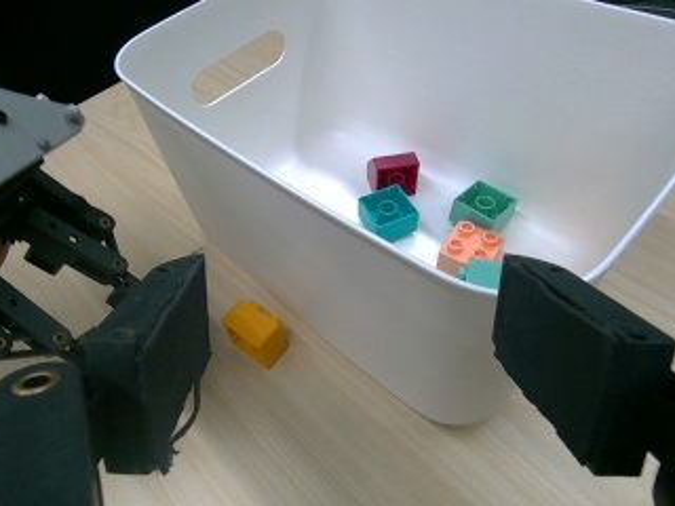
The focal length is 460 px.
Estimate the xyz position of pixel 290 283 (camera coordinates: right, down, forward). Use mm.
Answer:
(-26, 17, 251)

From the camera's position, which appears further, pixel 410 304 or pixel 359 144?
pixel 359 144

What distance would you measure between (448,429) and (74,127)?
0.23m

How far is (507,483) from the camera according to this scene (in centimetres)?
23.5

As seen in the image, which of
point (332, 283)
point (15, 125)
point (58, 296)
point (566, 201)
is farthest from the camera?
point (58, 296)

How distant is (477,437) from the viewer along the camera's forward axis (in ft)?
0.82

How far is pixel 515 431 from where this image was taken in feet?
0.82

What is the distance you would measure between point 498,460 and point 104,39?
0.71 m

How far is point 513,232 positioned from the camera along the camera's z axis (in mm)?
324

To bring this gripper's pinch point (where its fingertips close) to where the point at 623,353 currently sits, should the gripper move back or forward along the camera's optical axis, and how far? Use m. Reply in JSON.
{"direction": "back", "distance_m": 0.046}

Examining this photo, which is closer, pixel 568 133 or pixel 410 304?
pixel 410 304

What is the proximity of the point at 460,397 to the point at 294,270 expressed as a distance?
96mm

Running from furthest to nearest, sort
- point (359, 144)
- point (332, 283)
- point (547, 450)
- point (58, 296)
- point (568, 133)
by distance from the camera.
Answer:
point (359, 144) → point (58, 296) → point (568, 133) → point (547, 450) → point (332, 283)

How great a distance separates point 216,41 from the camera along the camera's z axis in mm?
287

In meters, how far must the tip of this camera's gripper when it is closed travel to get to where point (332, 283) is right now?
0.09

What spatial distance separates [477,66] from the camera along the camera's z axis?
29.0 cm

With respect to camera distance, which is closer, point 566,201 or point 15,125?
point 15,125

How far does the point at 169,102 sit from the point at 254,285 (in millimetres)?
133

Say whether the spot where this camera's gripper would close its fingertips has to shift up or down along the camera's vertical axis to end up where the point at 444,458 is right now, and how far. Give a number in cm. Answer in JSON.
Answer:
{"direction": "down", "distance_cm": 10.2}

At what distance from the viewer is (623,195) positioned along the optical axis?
258mm

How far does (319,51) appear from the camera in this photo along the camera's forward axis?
34.7 cm

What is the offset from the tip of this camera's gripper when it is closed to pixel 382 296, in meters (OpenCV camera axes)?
(0.014, 0.010, 0.061)

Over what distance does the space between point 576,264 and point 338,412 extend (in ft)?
0.58

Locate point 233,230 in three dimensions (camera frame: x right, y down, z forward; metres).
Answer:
(-0.060, -0.013, 0.260)

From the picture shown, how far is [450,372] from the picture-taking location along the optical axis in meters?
0.19

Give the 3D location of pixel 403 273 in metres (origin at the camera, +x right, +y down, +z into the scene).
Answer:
(0.021, 0.006, 0.150)

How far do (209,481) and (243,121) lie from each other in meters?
0.24
